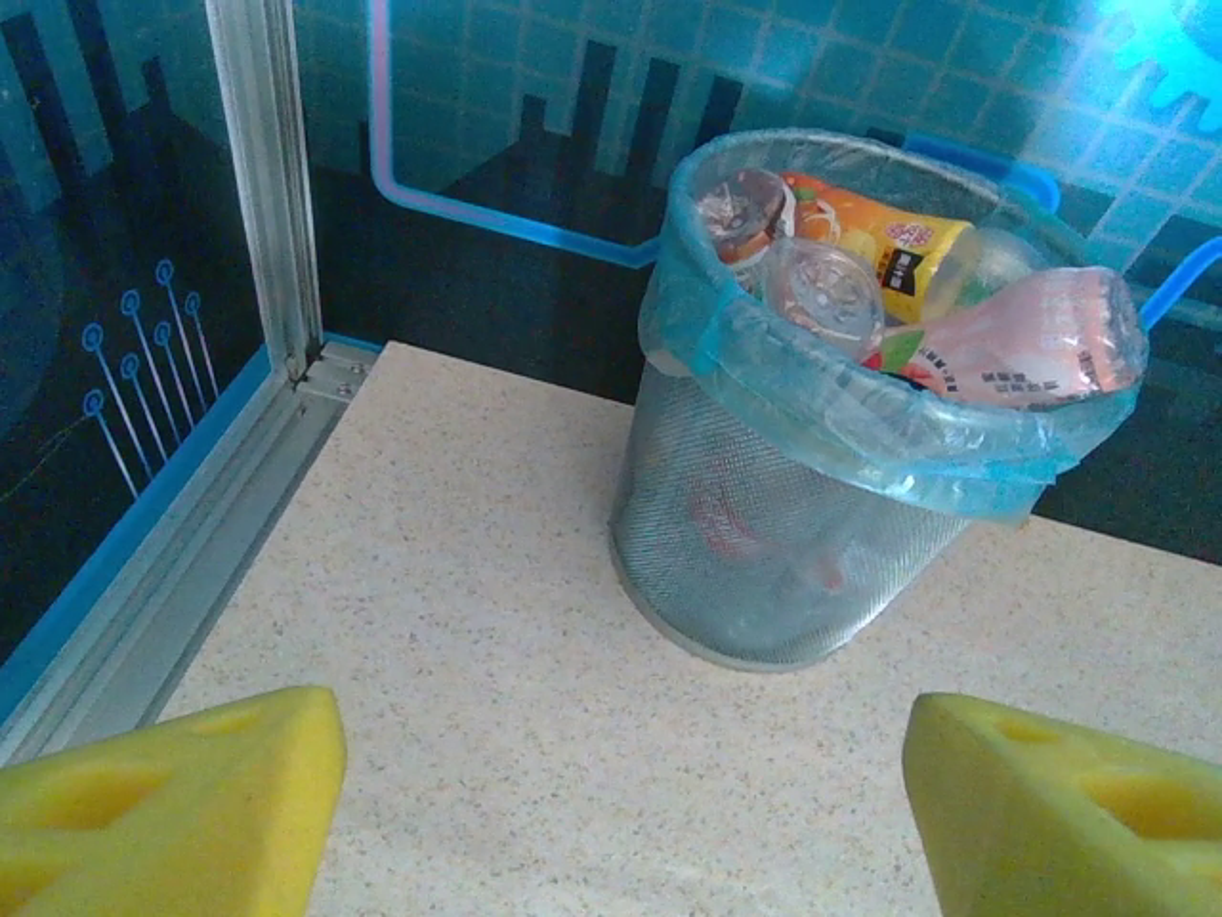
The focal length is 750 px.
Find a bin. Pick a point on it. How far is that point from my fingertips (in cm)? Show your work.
Where the fingertips would meet: pixel (621, 730), depth: about 9.3 cm
Bin: pixel (795, 482), depth: about 37.1 cm
Ahead = object depth - fingertip depth = 37.1 - 9.3 = 27.8 cm
Right of the fingertips: about 9.1 cm
Down from the fingertips: about -2.2 cm
Total distance = sqrt(ahead^2 + right^2 + down^2) = sqrt(27.8^2 + 9.1^2 + (-2.2)^2) = 29.3 cm
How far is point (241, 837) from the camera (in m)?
0.070
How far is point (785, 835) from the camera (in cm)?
45.8
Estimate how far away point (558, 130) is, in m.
0.525
